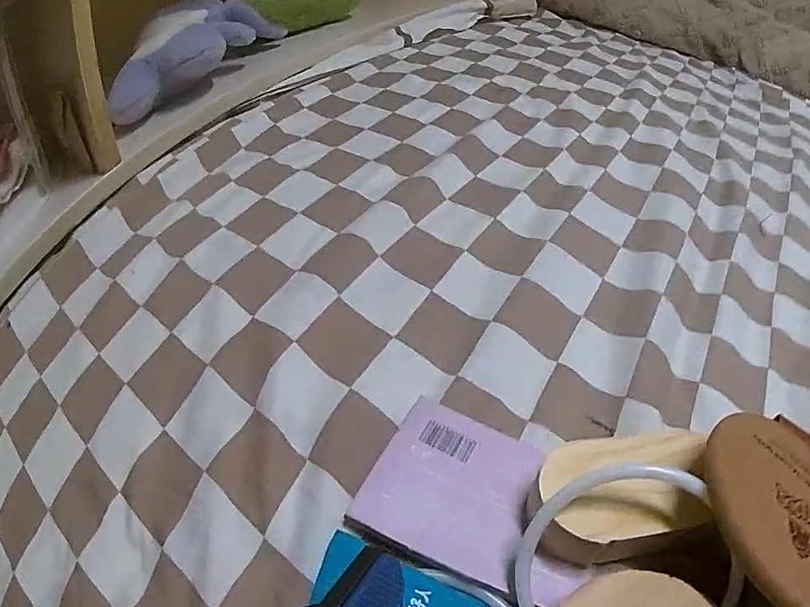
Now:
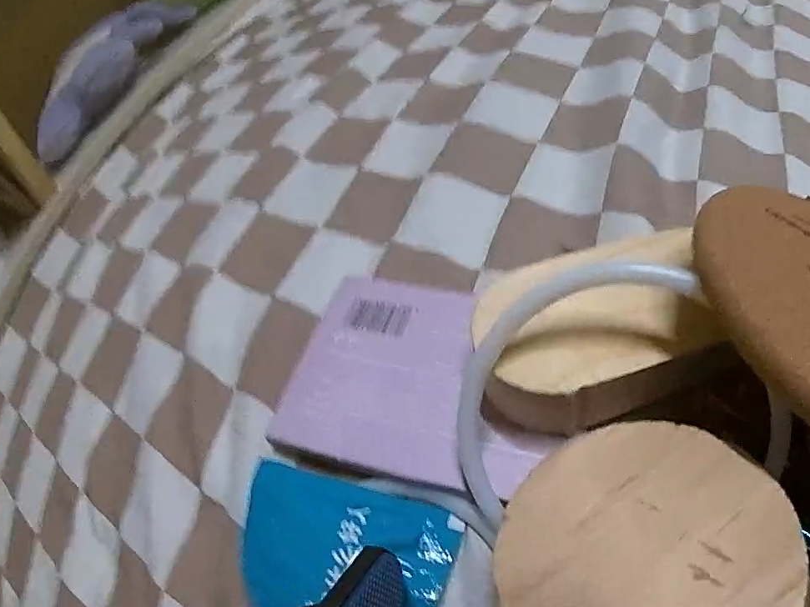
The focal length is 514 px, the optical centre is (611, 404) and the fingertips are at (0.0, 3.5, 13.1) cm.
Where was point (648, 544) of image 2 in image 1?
out of view
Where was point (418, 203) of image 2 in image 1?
[482, 346]
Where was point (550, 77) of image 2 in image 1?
[597, 251]
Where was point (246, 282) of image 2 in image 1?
[322, 364]
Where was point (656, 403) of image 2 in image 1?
[649, 555]
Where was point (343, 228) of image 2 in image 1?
[415, 346]
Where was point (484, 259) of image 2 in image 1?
[531, 412]
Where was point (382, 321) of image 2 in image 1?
[451, 446]
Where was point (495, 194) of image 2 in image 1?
[544, 357]
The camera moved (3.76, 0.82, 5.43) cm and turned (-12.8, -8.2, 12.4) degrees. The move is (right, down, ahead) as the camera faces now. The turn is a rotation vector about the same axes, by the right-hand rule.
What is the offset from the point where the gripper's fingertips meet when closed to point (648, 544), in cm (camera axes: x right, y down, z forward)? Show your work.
Match in image 1: out of view, so can't triangulate
Estimated depth ~ 10.2 cm
Right of the camera = (x - centre x) * depth / focal length = (648 - 611) * 10.2 / 514 = 0.7 cm
Down from the camera = (y - centre y) * depth / focal length = (544 - 404) * 10.2 / 514 = 2.8 cm
From the fingertips = (right, down, depth) - fingertips = (0.7, 2.8, 10.2) - (0.0, 3.5, 13.1) = (0.7, -0.7, -2.9) cm
Between the fingers? maybe
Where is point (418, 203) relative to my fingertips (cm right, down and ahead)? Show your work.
Match in image 1: (482, 346)
Lens distortion: too large to triangulate
Estimated depth ~ 17.9 cm
Right of the camera ~ -7.5 cm
Down from the camera ~ -7.8 cm
From the fingertips = (right, down, depth) - fingertips = (-7.5, -7.8, 17.9) - (0.0, 3.5, 13.1) = (-7.5, -11.3, 4.8) cm
Between the fingers? no
